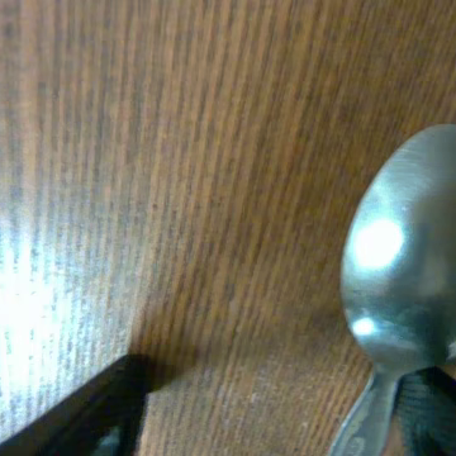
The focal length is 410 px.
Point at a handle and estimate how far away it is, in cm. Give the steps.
Location: (375, 405)
Opposite edges: (351, 409), (388, 427)
Size in the image = √((388 − 351)² + (427 − 409)²) = 41 px
Physical size ≈ 1.0 cm
Distance = focal length × physical size / size in the image = 410 × 1.0 / 41 = 10.0 cm
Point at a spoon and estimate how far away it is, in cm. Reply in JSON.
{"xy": [426, 253], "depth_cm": 7.5}
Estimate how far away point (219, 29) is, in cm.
6.7
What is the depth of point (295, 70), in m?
0.070
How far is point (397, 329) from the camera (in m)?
0.080
